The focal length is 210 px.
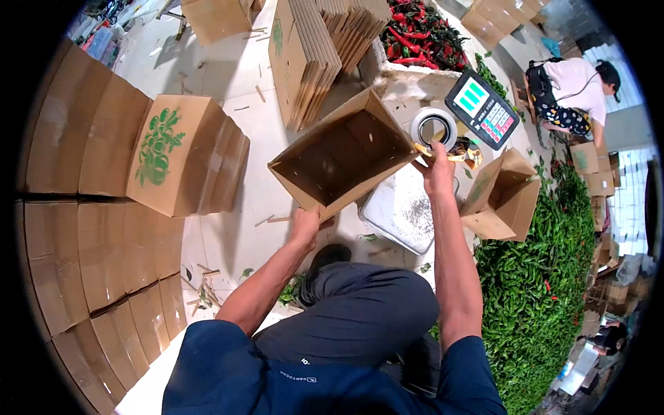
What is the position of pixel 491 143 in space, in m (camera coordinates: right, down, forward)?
(0.476, -0.206, 0.510)

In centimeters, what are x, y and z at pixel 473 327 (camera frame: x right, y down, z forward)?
(23.3, 20.2, 26.8)

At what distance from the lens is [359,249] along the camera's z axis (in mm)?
767

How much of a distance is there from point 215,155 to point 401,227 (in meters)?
0.61

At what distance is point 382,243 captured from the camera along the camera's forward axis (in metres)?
0.79

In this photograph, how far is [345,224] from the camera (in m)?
0.77

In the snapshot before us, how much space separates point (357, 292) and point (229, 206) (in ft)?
1.79

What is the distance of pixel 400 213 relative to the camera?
0.69 metres

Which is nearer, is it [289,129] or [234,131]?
[234,131]

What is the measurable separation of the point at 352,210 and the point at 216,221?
20.63 inches

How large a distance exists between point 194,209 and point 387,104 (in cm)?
77.3

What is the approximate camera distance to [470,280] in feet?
1.03

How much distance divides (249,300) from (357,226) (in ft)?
1.66

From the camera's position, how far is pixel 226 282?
72.6cm

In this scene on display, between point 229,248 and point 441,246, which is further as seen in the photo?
point 229,248

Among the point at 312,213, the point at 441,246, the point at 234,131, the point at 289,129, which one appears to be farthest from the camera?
the point at 289,129

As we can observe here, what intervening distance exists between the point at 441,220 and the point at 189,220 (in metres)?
0.87

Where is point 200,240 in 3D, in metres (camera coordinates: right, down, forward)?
(-0.552, 0.123, 0.717)

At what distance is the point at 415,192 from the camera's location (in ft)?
2.29

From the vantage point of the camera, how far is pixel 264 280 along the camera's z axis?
0.38 meters

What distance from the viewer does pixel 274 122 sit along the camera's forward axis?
0.74 metres

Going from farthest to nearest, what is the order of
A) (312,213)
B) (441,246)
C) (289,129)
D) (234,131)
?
(289,129) > (234,131) > (312,213) > (441,246)
